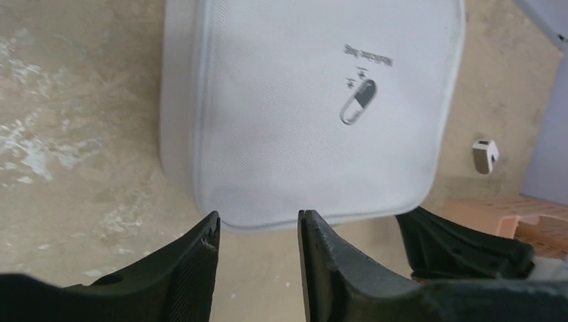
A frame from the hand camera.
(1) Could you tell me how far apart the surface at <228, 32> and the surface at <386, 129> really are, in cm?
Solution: 16 cm
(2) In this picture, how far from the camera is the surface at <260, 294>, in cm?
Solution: 37 cm
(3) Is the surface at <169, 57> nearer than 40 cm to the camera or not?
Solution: yes
